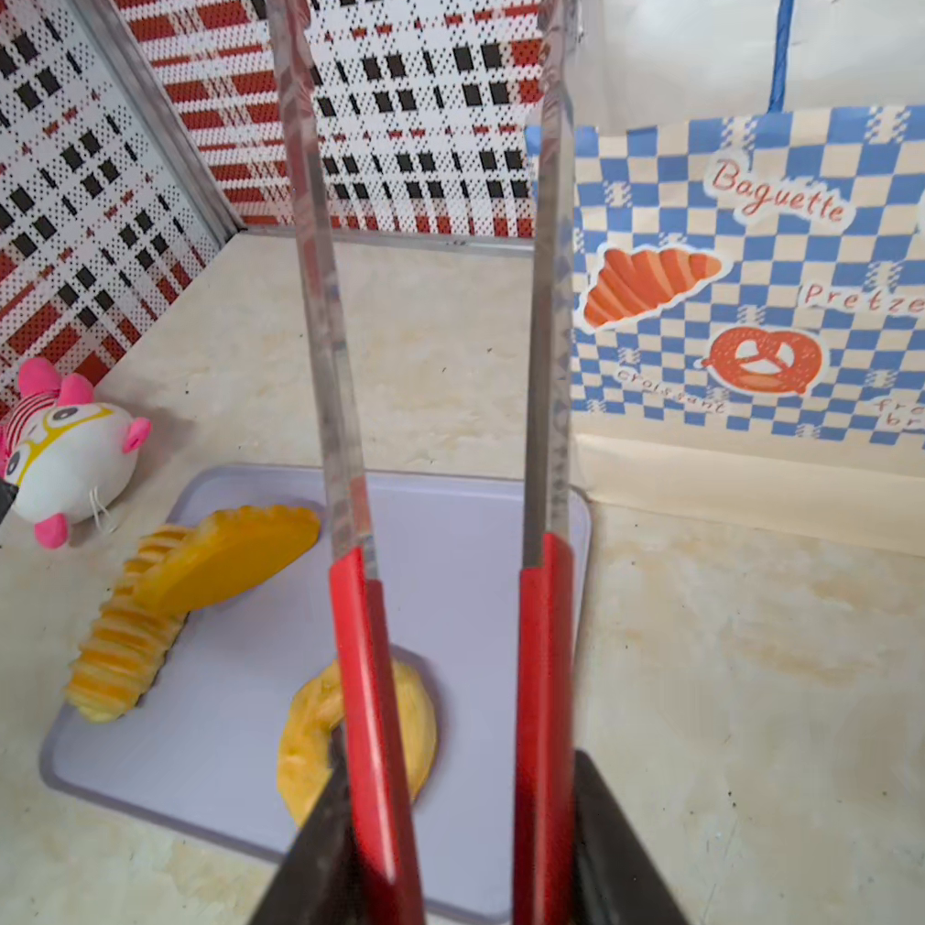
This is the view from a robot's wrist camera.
Prompt: Would you say the checkered paper bag near x=922, y=317 is closer to the viewer than the lilac tray near x=184, y=763, or farther from the viewer?
Response: Closer.

Prompt: Depth check: is the long yellow-orange toy loaf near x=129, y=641 closer to or farther from the camera than the checkered paper bag near x=922, y=317 is? Answer closer or farther.
Response: Farther.

Prompt: Determine if the checkered paper bag near x=922, y=317 sits right or left of the long yellow-orange toy loaf in the picture.
Response: Right.

Prompt: Is the checkered paper bag near x=922, y=317 down or up from the long yellow-orange toy loaf, going by the image?
Response: Up.

